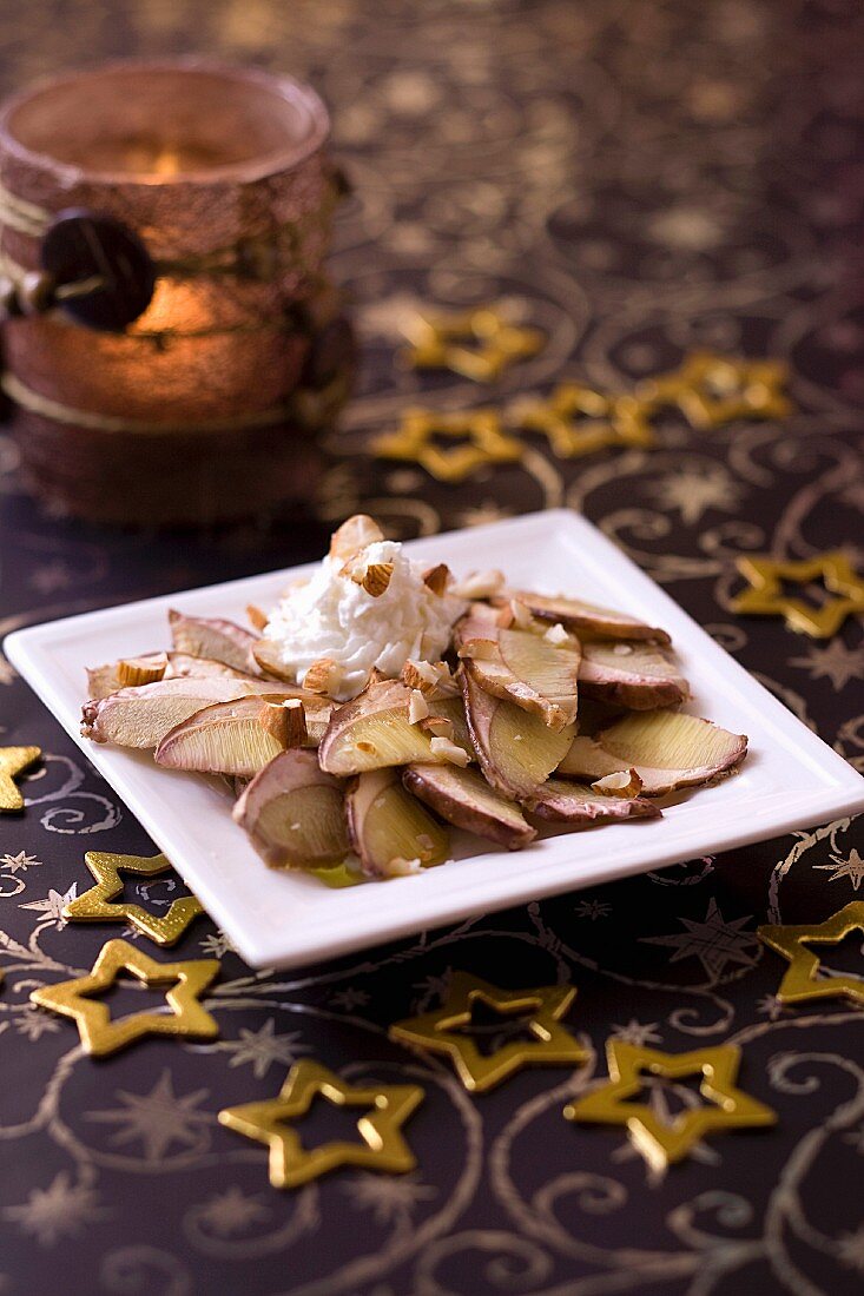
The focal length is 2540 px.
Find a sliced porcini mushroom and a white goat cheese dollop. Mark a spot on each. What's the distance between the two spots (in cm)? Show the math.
Sliced porcini mushroom: pixel (156, 709), depth ≈ 54.9 cm
White goat cheese dollop: pixel (362, 621), depth ≈ 55.9 cm
Offset across the image ≈ 4.8 cm
Depth offset = 55.9 - 54.9 = 1.0 cm
Distance = sqrt(offset across the image^2 + depth offset^2) = sqrt(4.8^2 + 1.0^2) = 4.9 cm
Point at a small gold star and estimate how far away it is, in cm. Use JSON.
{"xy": [686, 1123], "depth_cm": 49.9}
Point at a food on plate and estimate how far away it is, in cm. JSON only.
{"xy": [414, 712], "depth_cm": 54.2}
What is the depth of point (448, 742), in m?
0.540
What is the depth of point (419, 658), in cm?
56.2
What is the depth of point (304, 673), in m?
0.564
